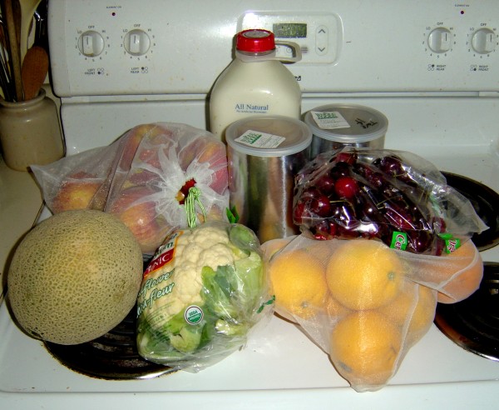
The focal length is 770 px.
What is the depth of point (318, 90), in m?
1.037
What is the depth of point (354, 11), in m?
1.001
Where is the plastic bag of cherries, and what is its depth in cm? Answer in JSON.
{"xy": [382, 202], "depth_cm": 83.1}
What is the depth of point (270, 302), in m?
0.819
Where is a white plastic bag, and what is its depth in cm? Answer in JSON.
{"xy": [144, 179], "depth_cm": 92.0}
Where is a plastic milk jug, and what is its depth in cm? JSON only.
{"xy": [255, 82], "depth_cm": 93.9}
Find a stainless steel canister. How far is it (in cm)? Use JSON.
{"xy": [265, 171], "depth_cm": 88.0}
